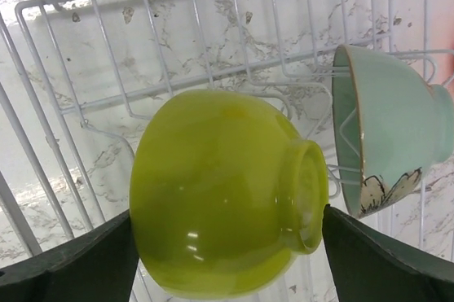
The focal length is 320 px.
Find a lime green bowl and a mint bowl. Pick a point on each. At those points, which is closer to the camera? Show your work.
Lime green bowl: at (222, 194), depth ≈ 11.8 cm
Mint bowl: at (393, 137), depth ≈ 17.5 cm
Depths: 11.8 < 17.5
Answer: lime green bowl
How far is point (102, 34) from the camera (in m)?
0.22
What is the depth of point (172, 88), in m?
0.24
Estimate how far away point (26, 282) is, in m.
0.07
